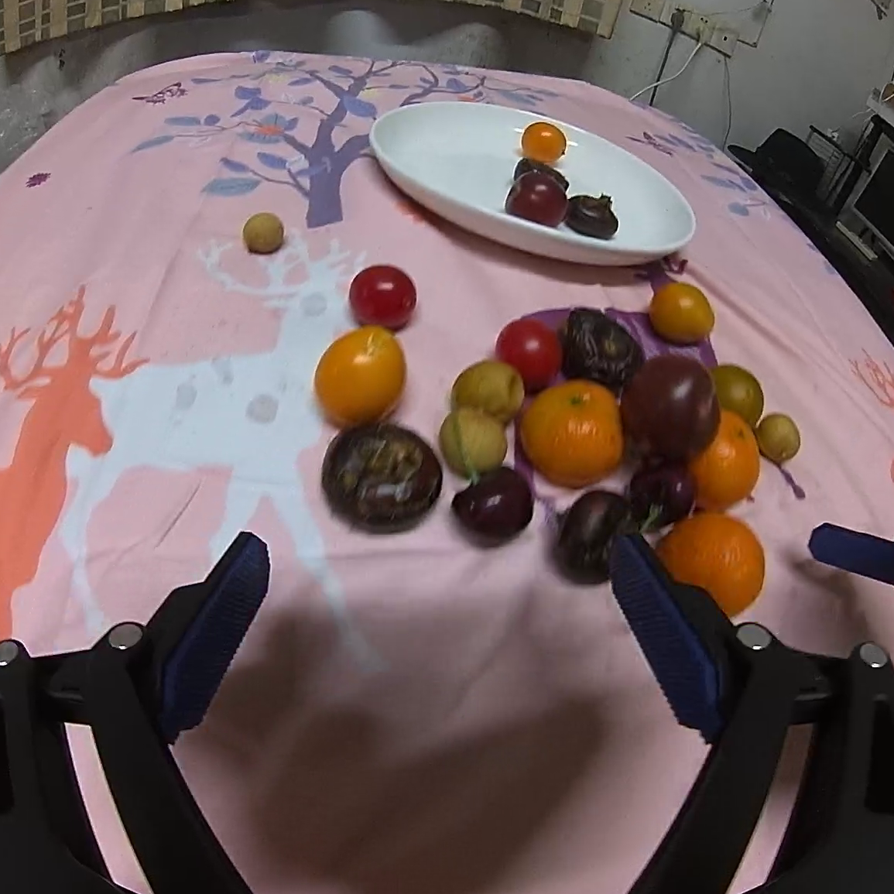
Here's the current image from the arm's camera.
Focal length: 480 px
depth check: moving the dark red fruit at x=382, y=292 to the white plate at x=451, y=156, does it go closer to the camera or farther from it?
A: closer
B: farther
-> B
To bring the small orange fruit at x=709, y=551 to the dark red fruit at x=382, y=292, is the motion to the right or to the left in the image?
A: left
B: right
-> A
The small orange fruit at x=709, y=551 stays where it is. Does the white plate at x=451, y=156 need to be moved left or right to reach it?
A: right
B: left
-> A
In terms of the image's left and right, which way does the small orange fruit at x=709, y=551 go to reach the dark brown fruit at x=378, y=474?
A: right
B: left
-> B
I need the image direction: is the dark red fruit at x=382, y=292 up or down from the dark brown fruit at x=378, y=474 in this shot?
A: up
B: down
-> A
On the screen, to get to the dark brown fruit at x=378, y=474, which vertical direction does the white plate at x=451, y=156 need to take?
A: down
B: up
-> A
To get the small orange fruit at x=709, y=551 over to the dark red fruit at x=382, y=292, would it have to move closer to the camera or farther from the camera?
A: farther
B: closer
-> A
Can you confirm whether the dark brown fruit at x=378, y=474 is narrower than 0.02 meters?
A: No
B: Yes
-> A
